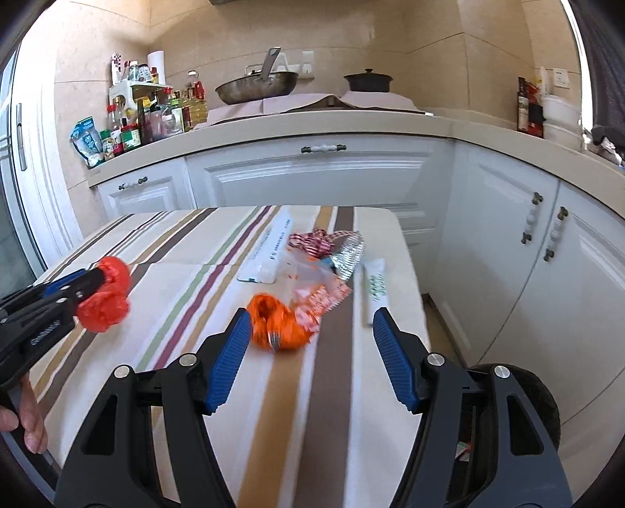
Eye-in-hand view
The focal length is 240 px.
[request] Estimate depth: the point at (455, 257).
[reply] 70.7 cm
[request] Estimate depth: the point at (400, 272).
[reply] 26.0 cm
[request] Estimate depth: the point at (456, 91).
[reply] 62.1 cm
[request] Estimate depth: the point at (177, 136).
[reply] 52.6 cm
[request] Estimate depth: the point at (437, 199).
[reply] 70.4 cm
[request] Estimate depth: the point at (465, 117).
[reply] 61.5 cm
